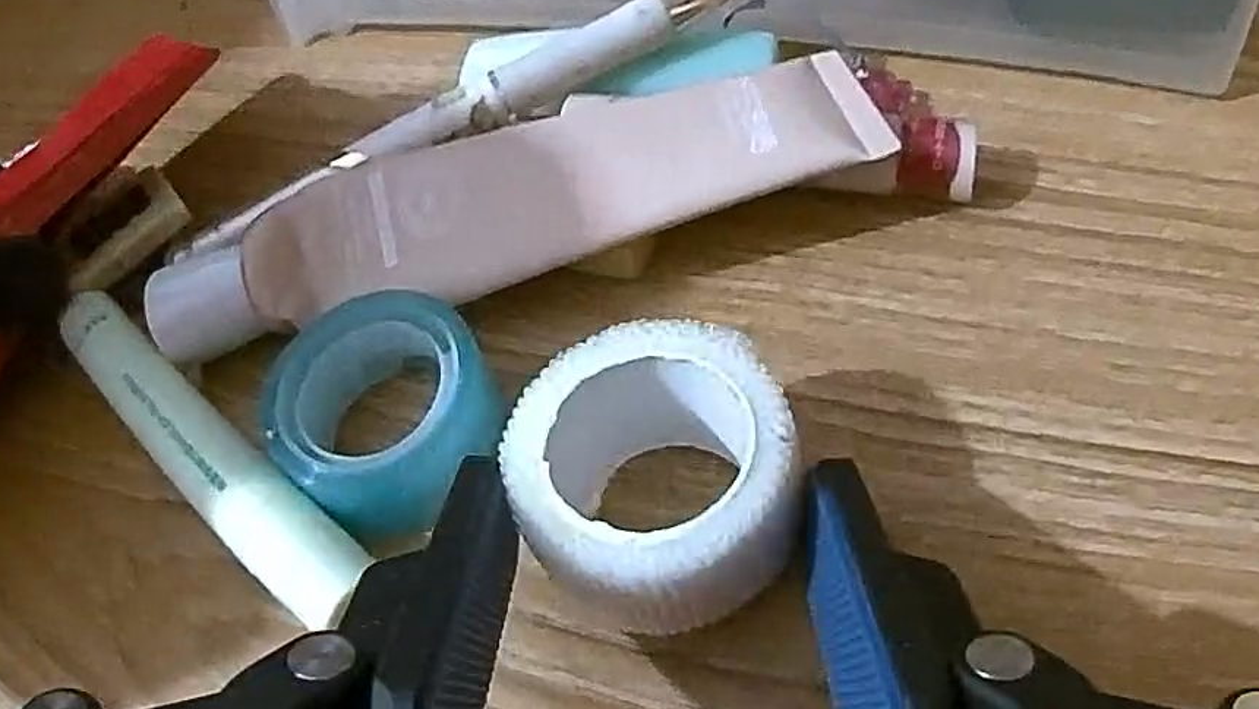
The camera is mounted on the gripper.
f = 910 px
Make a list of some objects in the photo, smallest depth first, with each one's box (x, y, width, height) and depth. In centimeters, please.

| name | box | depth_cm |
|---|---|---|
| light green tube | [60, 292, 312, 338] | 12.5 |
| teal tape roll | [262, 290, 242, 255] | 13.4 |
| pink squeeze tube | [152, 53, 748, 307] | 16.3 |

